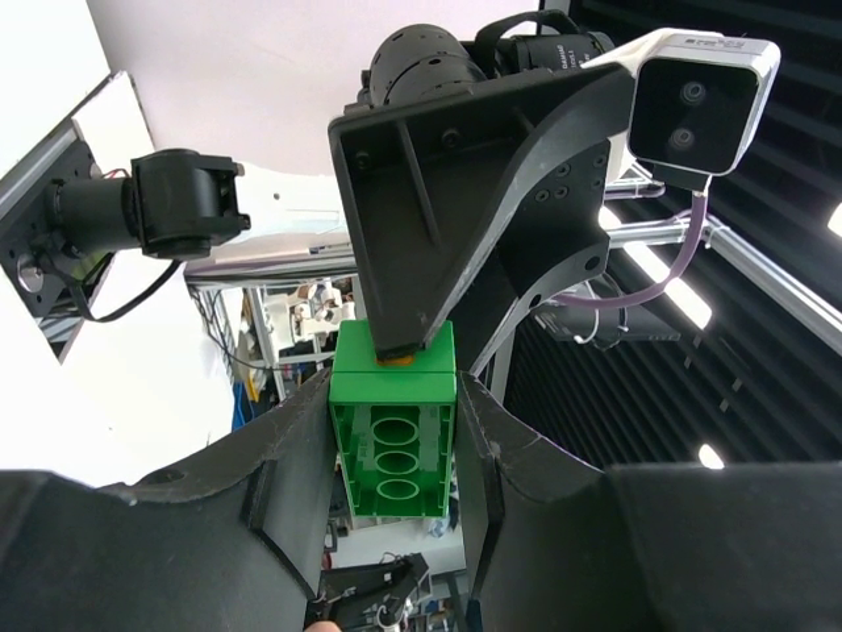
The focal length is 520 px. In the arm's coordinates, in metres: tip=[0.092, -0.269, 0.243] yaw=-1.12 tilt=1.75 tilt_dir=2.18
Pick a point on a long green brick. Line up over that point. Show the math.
Long green brick: pixel (391, 441)
Spot straight below the gripper: left of the image
Error right in the image ≈ 0.016 m
Error up in the image ≈ 0.008 m
Image right, in the arm's axes = (cos(yaw), sin(yaw)) = (cos(-1.12), sin(-1.12)) = (0.436, -0.900)
Image up, in the arm's axes = (-sin(yaw), cos(yaw)) = (0.900, 0.436)
Move = error right × image right + error up × image up = 0.016 × (0.436, -0.900) + 0.008 × (0.900, 0.436) = (0.014, -0.011) m
Target = tip + move = (0.092, -0.269) + (0.014, -0.011) = (0.106, -0.280) m
Length of the move = √(0.014² + (-0.011)²) = 0.018 m
Lined up before the move (within 0.02 m)? 0.018 < 0.02, so yes
